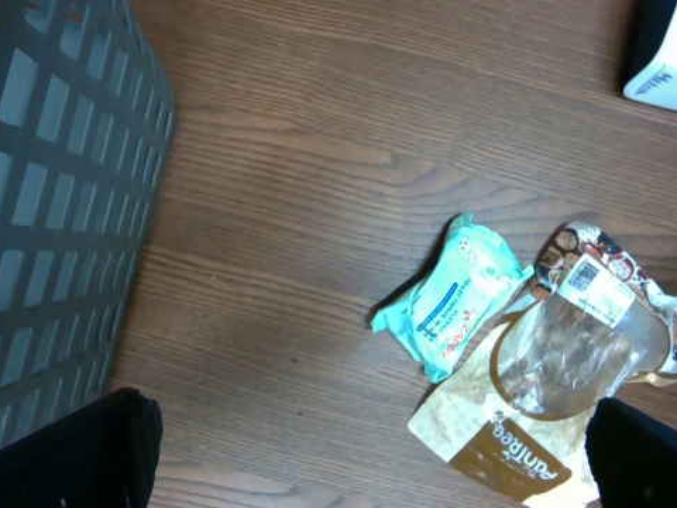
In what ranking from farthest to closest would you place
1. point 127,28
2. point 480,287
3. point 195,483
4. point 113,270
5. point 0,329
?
point 195,483
point 480,287
point 113,270
point 127,28
point 0,329

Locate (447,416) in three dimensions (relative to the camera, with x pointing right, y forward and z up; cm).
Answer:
(8.8, 36.0, -13.0)

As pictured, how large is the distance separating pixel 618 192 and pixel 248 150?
1.053 ft

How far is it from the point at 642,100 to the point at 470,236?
0.204 m

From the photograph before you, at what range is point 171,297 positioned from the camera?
1.258 ft

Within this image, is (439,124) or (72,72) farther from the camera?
(439,124)

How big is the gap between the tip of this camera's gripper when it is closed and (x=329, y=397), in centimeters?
29.7

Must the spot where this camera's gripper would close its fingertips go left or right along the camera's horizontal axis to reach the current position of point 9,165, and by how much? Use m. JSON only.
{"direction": "left", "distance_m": 0.133}

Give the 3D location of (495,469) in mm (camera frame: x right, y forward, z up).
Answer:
(123, 347, -168)

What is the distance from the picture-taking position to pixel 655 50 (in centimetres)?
33.8

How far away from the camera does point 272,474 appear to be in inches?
14.89

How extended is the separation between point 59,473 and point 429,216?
340mm

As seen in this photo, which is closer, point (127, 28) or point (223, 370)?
point (127, 28)

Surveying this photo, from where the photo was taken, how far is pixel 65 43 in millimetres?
203

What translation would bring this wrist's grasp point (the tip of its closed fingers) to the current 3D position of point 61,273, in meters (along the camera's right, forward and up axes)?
(-0.151, 0.155, 0.024)

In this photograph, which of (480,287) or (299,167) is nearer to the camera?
(480,287)

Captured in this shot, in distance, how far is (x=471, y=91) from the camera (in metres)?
0.387

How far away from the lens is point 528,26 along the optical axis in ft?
1.277

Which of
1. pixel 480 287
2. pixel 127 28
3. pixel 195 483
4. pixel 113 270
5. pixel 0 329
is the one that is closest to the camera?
pixel 0 329

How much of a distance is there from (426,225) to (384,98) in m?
0.114

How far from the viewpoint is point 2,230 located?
190 mm

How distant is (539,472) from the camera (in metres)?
0.333

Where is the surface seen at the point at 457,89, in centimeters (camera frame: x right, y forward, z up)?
(10.3, 38.8, 14.1)

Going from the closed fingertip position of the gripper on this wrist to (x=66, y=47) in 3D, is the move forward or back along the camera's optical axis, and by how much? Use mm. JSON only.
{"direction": "forward", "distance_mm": 110}

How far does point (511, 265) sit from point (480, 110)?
137 mm

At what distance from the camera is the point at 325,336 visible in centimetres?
38.1

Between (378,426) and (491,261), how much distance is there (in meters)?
0.165
